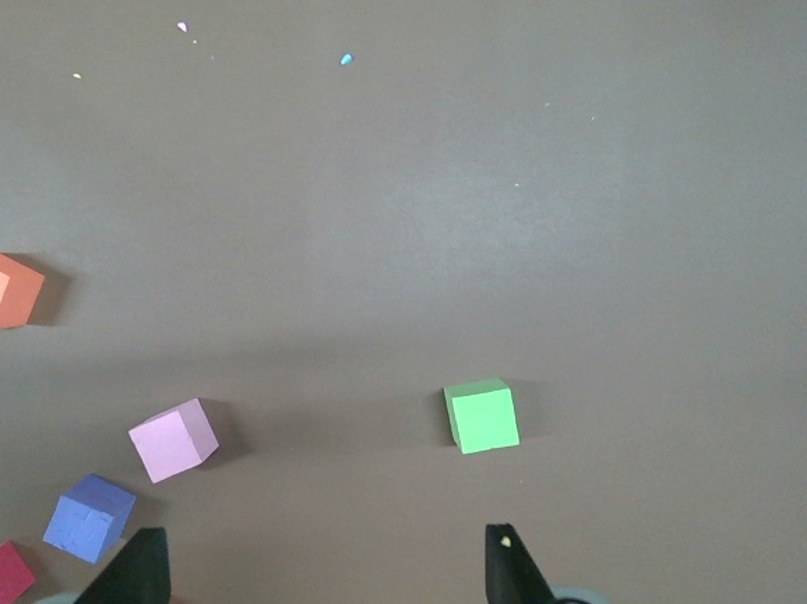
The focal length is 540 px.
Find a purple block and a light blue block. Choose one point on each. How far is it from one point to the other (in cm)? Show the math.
Purple block: at (175, 440), depth ≈ 55.6 cm
Light blue block: at (95, 508), depth ≈ 57.5 cm
Gap in the image plane ≈ 12.1 cm
Depth gap = 57.5 − 55.6 = 1.9 cm
Total distance = √(gap in the image plane² + depth gap²) = √(12.1² + 1.9²) = 12.2 cm
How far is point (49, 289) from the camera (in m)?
0.60
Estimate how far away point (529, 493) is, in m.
0.61
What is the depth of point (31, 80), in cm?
57.8
